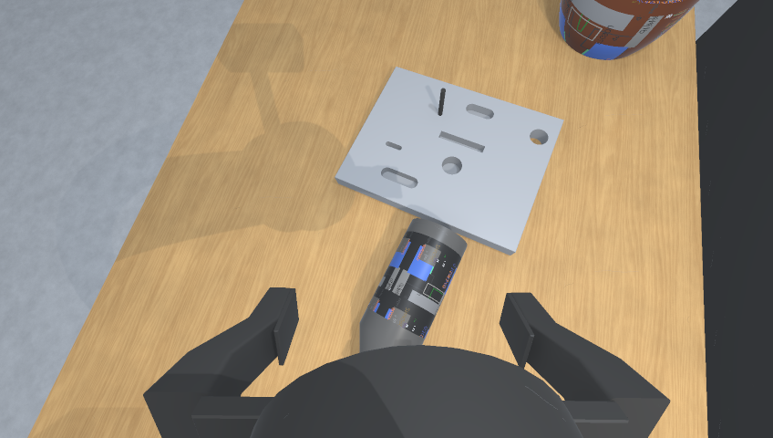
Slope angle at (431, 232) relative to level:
10 degrees
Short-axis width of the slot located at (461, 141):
0.9 cm
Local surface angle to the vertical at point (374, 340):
56 degrees
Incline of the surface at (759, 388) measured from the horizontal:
90 degrees
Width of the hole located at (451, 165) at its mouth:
2.3 cm
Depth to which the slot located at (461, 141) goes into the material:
1.2 cm
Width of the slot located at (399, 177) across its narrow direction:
1.4 cm
